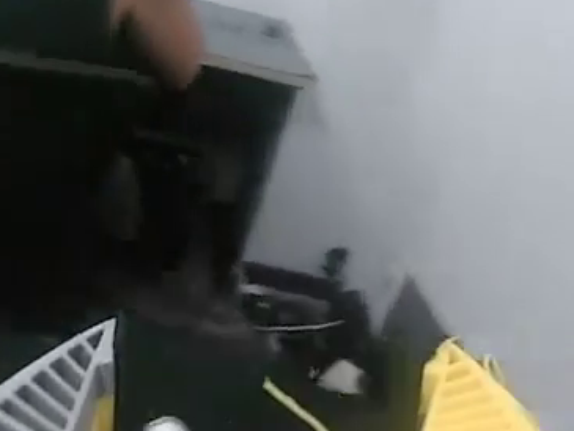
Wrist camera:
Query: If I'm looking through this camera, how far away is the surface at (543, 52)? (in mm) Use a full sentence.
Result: From where the picture was taken, the surface at (543, 52) is about 1076mm away.
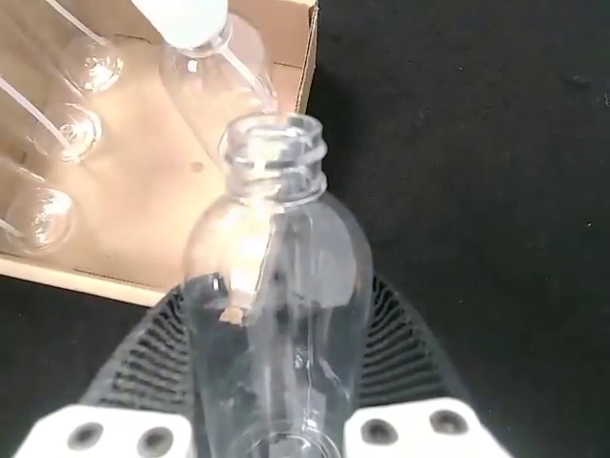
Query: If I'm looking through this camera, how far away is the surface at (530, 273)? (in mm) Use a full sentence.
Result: From where the picture was taken, the surface at (530, 273) is about 220mm away.
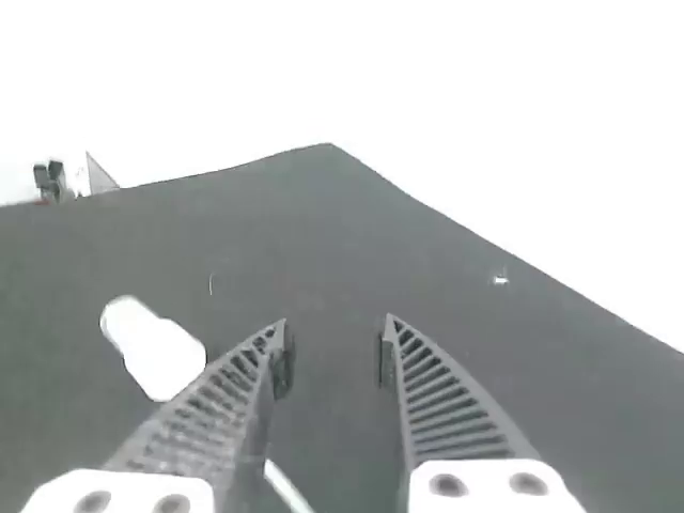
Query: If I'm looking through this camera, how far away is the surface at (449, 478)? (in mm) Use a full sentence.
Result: From where the picture was taken, the surface at (449, 478) is about 76mm away.
